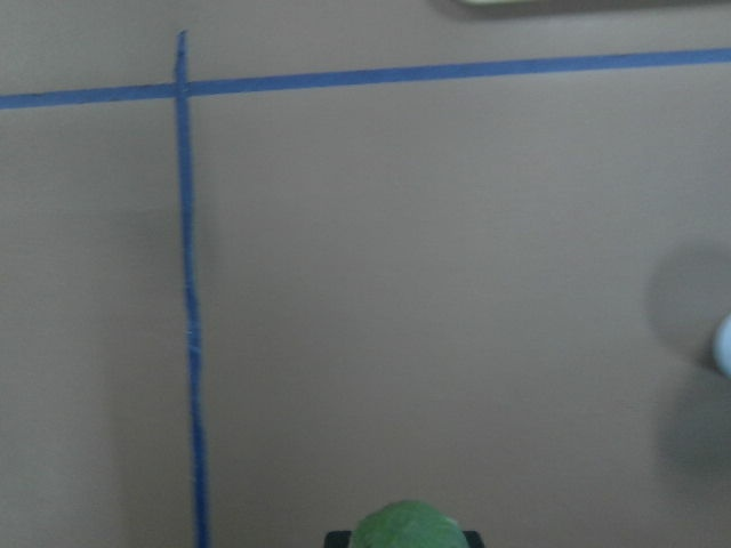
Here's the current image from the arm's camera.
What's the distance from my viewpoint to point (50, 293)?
375 millimeters.

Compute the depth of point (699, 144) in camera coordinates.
376 millimeters.

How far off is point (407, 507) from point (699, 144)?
357 millimeters.

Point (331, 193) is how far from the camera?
376 millimeters.

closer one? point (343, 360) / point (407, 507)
Point (407, 507).

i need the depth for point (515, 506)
382 millimeters.

